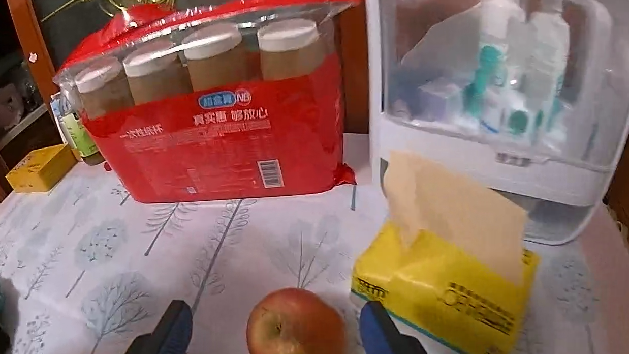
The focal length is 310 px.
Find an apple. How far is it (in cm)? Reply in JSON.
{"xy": [296, 342], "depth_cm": 17.5}
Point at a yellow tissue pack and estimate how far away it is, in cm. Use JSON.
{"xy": [447, 296], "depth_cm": 17.5}
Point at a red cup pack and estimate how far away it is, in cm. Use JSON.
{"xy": [219, 142], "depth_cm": 29.7}
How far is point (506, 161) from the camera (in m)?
0.188
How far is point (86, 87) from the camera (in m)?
0.256
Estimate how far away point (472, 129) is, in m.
0.200
